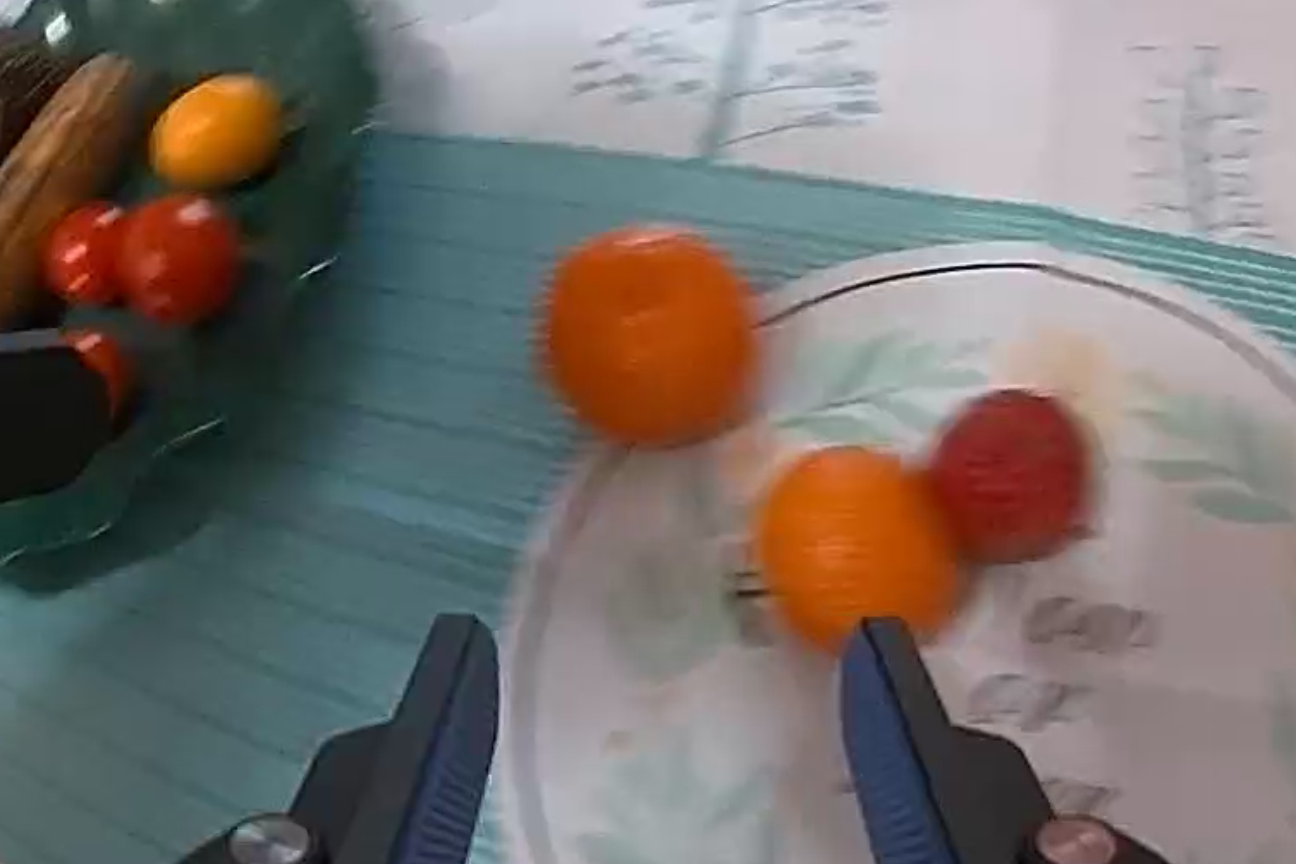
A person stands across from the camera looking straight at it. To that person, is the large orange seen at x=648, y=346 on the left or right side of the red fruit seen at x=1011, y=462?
right
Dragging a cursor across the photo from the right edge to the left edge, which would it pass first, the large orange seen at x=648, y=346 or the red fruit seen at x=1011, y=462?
the red fruit
